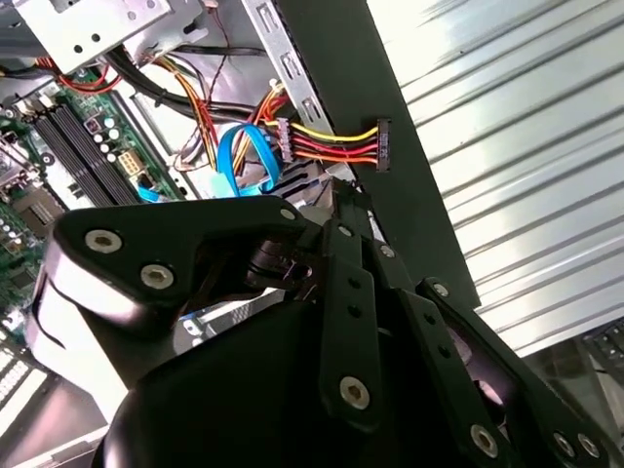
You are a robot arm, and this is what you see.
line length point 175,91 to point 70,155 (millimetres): 108
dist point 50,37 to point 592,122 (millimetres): 443
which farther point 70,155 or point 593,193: point 593,193
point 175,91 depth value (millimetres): 324
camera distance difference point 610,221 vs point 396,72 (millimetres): 76
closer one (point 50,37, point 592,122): point 50,37
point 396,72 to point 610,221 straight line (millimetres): 296
